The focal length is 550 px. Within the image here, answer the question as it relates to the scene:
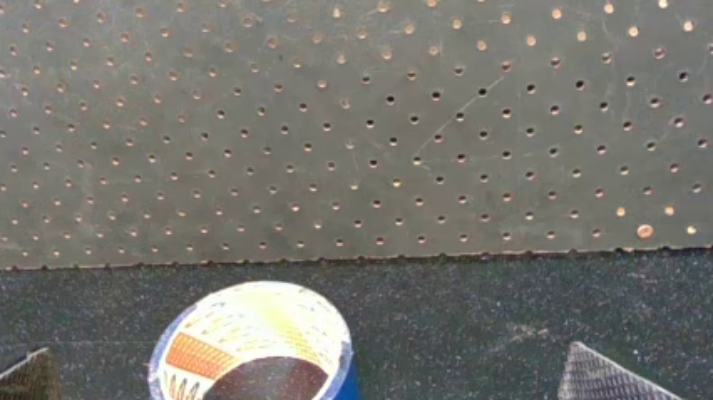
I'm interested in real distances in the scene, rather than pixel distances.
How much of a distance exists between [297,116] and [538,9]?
0.463 feet

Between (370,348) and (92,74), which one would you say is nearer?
(370,348)

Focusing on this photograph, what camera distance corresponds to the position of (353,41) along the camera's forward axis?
0.30 meters

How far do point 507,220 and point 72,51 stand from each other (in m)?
0.28

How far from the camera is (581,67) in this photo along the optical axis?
296mm

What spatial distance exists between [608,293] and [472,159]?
10.4cm

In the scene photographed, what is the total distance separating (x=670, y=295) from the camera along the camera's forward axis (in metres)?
0.31

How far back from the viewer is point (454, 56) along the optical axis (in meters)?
0.30

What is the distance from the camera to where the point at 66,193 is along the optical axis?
1.182 ft

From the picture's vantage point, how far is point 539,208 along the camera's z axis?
332mm

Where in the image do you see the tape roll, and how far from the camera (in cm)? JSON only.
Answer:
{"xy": [258, 382], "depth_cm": 28.6}

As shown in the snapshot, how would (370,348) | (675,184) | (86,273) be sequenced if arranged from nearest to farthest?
(370,348), (675,184), (86,273)

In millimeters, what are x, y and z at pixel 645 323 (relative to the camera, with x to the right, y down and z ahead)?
(148, 64, 296)

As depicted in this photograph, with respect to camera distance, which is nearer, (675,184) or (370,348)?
(370,348)

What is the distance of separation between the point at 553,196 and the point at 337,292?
0.455ft

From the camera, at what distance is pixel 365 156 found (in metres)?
0.33

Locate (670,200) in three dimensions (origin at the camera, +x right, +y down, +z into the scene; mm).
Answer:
(176, 0, 323)

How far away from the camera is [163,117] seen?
1.087ft
